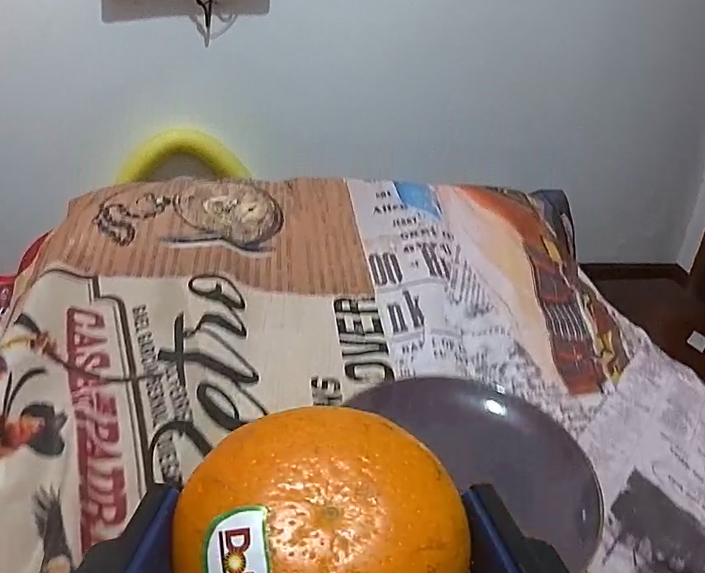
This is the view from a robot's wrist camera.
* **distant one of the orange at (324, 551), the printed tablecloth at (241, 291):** printed tablecloth
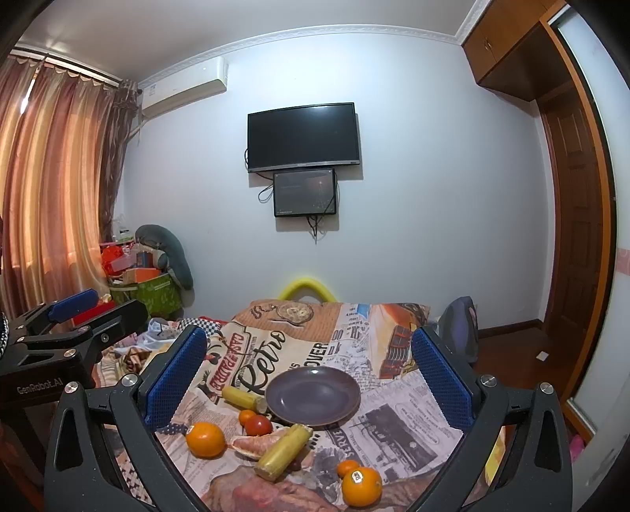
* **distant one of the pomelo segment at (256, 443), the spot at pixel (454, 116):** spot at pixel (454, 116)
